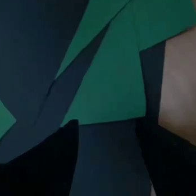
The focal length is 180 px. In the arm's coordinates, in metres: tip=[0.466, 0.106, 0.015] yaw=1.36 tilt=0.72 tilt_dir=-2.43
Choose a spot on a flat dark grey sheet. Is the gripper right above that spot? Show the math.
Flat dark grey sheet: pixel (106, 161)
Spot straight below the gripper: (118, 124)
Offset right in the picture ≈ -0.010 m
Offset up in the picture ≈ -0.027 m
Picture right, in the arm's axes = (cos(yaw), sin(yaw)) = (cos(1.36), sin(1.36)) = (0.209, 0.978)
Picture up, in the arm's axes = (-sin(yaw), cos(yaw)) = (-0.978, 0.209)
Move = offset right · picture right + offset up · picture up = -0.010 · (0.209, 0.978) + (-0.027) · (-0.978, 0.209) = (0.024, -0.015) m
Target = tip + move = (0.466, 0.106) + (0.024, -0.015) = (0.490, 0.091) m
Distance to move = √(0.024² + (-0.015)²) = 0.028 m
Lined up (within 0.02 m)? 0.028 ≥ 0.02, so no
